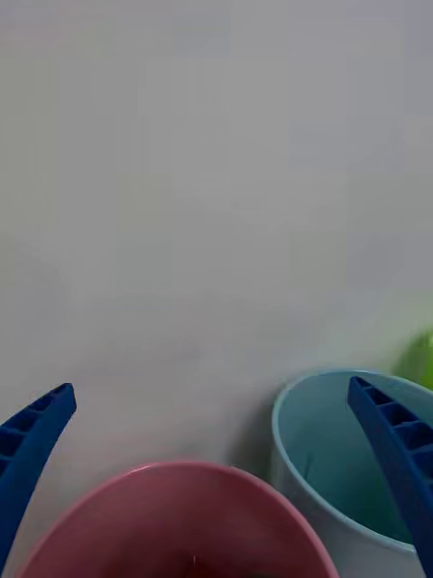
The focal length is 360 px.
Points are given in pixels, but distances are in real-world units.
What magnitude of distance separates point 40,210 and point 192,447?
0.217m

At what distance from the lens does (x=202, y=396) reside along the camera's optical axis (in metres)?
0.284

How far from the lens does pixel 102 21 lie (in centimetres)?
17.2

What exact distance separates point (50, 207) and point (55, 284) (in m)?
0.043

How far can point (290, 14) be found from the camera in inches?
8.43

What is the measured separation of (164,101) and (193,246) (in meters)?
0.085

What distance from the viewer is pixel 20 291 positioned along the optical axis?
0.632 feet

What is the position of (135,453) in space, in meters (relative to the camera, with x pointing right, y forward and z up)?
(-0.060, 0.269, -0.124)

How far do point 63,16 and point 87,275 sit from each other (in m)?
0.126

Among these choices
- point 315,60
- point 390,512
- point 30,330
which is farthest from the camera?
point 390,512

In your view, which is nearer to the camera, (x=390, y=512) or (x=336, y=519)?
(x=336, y=519)

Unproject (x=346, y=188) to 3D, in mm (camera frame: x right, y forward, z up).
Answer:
(103, 277, 80)

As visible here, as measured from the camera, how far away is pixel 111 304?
220 mm

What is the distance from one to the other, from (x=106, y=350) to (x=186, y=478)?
0.102m

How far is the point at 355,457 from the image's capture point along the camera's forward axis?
0.351 m

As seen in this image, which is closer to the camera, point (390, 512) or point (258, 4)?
point (258, 4)

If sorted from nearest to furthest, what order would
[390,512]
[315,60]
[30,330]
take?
[30,330], [315,60], [390,512]

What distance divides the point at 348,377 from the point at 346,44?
10.65 inches

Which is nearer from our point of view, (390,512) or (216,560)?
(216,560)

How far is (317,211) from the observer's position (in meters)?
0.271

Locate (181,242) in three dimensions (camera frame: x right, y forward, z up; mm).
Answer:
(-21, 228, 31)

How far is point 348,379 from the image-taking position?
0.338m

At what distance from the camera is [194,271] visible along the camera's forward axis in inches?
9.43
